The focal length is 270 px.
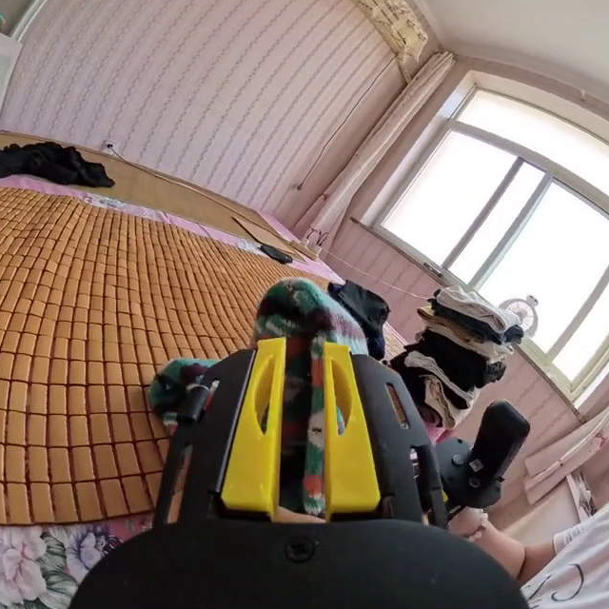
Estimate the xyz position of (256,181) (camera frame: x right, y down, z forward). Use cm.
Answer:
(-38.9, -101.0, 207.1)

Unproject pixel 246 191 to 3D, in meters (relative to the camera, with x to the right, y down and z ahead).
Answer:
(-0.465, -0.924, 2.079)

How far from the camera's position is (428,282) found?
1.842 metres

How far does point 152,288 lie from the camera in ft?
1.689

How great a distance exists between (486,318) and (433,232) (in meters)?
1.652

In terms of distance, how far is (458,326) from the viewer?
73.5 centimetres

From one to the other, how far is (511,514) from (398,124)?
3.091 m

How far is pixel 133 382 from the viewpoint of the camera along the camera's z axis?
12.04 inches

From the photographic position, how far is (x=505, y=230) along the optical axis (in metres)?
1.667

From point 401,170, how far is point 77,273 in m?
2.477

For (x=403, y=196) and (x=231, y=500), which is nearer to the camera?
(x=231, y=500)

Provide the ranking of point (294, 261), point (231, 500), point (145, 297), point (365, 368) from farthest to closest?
point (294, 261), point (145, 297), point (365, 368), point (231, 500)

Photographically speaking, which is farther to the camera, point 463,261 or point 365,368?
point 463,261

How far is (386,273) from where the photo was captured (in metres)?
2.050

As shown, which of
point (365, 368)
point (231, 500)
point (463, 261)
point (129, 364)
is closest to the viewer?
point (231, 500)

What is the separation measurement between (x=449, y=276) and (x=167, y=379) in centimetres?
202.1

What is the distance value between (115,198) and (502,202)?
7.927ft

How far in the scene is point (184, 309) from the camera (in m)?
0.520

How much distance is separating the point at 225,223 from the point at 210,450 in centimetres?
133.9

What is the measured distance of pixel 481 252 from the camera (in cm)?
178.1

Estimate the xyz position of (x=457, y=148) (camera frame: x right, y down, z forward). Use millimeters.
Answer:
(1344, -1443, 1985)

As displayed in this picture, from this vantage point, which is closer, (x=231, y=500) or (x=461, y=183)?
(x=231, y=500)

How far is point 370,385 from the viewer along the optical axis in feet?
0.302
